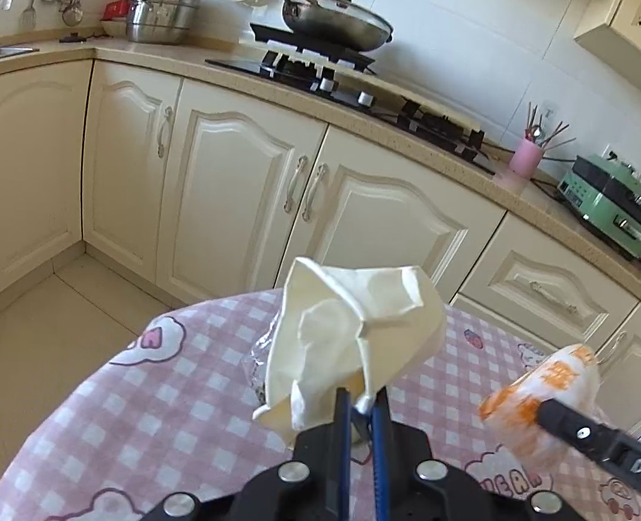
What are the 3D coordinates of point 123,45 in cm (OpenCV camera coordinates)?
(-65.6, -72.0, 93.6)

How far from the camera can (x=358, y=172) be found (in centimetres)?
76.6

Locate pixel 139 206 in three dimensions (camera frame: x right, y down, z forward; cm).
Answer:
(-55.9, -17.8, 104.0)

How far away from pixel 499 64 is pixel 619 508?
49.01 inches

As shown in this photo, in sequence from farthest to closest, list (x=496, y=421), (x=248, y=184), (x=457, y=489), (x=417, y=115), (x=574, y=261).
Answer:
1. (x=417, y=115)
2. (x=248, y=184)
3. (x=574, y=261)
4. (x=496, y=421)
5. (x=457, y=489)

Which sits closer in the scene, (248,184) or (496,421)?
(496,421)

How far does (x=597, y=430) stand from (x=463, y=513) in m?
0.146

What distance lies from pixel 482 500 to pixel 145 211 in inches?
45.29

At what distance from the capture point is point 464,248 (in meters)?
0.747

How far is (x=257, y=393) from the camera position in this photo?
222 millimetres

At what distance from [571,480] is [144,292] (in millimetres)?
1317

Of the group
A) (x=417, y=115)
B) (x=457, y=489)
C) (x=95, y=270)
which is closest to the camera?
(x=457, y=489)

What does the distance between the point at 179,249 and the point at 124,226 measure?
250mm

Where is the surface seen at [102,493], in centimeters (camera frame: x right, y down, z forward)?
(-11.7, 11.3, 13.7)

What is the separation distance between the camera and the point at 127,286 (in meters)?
1.218

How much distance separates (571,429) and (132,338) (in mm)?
1170

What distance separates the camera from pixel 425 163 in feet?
2.306

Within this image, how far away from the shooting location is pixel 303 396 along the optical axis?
0.404ft

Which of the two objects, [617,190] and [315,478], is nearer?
[315,478]

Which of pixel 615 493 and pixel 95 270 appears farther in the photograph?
pixel 95 270

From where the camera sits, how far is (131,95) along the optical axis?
884 mm

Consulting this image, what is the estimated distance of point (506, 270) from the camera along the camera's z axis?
72.9 cm

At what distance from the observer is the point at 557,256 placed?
670mm
